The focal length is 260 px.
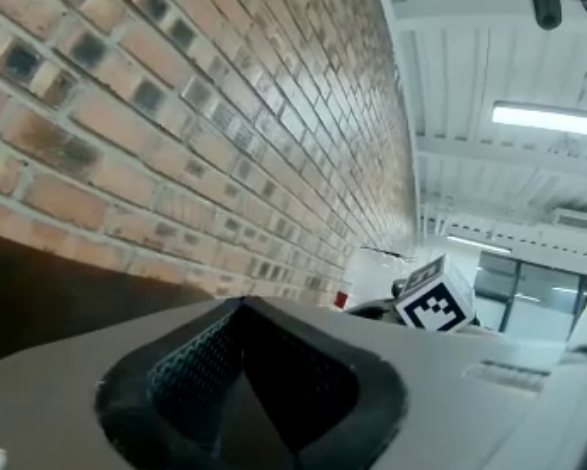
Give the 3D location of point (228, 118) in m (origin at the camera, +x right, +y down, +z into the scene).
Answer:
(-0.116, -0.216, 0.434)

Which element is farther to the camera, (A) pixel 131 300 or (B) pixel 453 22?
(B) pixel 453 22

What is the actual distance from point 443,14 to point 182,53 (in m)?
1.767

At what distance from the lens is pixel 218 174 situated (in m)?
0.461

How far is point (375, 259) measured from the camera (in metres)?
1.016

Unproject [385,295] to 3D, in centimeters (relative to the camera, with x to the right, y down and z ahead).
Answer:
(34.2, 23.0, 99.8)

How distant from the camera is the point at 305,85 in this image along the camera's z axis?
0.611 meters

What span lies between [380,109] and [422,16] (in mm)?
813

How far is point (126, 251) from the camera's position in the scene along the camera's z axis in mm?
354

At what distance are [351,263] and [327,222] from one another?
21.4 centimetres

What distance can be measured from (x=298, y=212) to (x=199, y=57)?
51.6 centimetres

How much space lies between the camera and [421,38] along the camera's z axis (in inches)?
60.42

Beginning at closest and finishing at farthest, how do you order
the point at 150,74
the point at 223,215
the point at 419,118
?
the point at 150,74 → the point at 223,215 → the point at 419,118

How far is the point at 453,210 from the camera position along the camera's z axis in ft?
13.389

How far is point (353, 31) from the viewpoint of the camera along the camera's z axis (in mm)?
772

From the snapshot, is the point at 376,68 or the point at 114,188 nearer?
the point at 114,188

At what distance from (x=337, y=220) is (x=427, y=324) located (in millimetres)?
799

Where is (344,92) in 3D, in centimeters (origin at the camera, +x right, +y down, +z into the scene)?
(19.8, -48.1, 81.6)

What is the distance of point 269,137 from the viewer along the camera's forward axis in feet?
1.806

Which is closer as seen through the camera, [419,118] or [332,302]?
[332,302]

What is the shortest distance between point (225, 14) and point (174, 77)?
0.171 metres

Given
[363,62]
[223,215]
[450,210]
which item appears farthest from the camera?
[450,210]

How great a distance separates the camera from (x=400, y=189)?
221.2 centimetres
